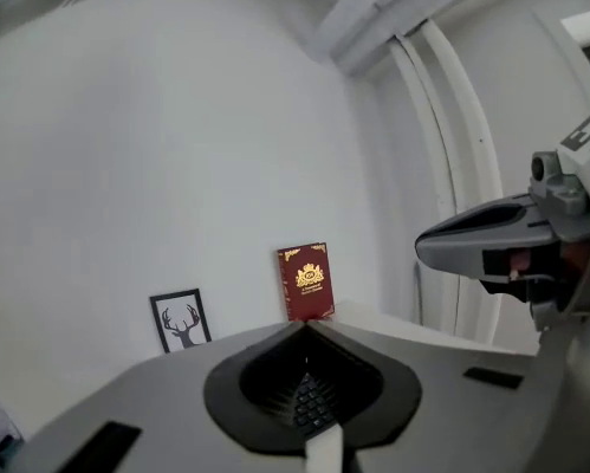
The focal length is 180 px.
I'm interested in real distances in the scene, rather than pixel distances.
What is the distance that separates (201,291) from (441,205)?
921mm

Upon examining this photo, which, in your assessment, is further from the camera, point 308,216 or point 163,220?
point 308,216

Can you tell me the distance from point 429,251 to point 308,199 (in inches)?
22.08

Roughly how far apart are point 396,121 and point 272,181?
832 millimetres

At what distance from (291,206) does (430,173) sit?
2.425 feet

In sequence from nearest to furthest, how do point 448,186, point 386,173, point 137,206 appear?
point 137,206
point 448,186
point 386,173

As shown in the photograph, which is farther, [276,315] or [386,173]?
[386,173]

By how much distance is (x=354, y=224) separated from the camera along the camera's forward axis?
75.4 centimetres

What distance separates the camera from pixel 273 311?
598 mm

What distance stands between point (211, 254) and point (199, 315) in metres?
0.189

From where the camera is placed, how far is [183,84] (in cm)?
45.1

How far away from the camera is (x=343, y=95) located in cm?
76.0

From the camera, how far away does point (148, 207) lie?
0.436 meters

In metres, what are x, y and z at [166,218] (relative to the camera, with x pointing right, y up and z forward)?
(-0.378, 0.051, 0.460)

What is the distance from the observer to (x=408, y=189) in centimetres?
87.8

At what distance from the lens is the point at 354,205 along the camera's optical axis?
755 millimetres

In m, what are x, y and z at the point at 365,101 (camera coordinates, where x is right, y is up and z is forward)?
(0.406, 0.779, 0.831)

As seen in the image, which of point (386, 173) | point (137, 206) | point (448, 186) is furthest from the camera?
point (386, 173)

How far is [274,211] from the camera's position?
23.79 inches

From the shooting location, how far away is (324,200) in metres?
0.691

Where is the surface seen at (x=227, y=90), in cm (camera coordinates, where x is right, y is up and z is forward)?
(-25.1, 53.4, 52.1)

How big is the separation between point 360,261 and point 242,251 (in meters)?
0.505
